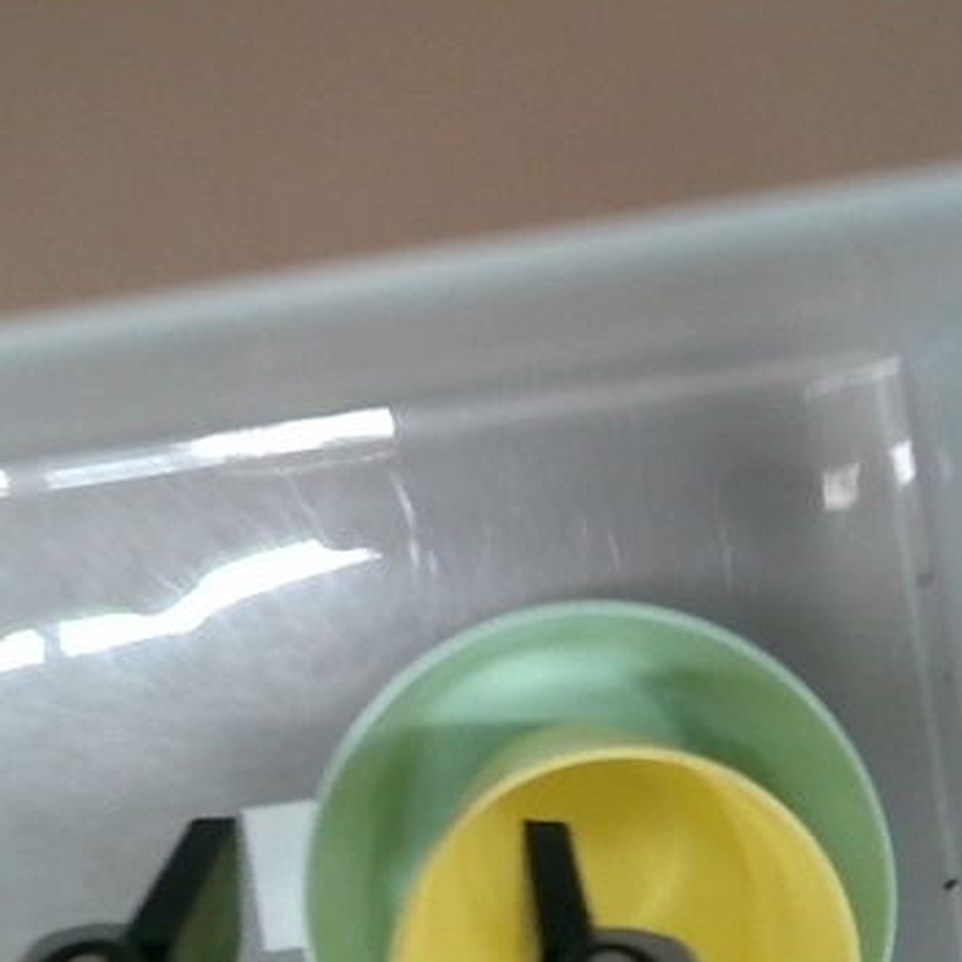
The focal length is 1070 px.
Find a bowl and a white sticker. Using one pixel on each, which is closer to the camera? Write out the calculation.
Bowl: pixel (601, 675), depth ≈ 23.6 cm
White sticker: pixel (275, 872), depth ≈ 26.4 cm
Depths: 23.6 < 26.4
Closer to the camera: bowl
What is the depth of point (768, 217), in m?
0.160
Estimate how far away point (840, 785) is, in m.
0.219
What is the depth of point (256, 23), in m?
0.268
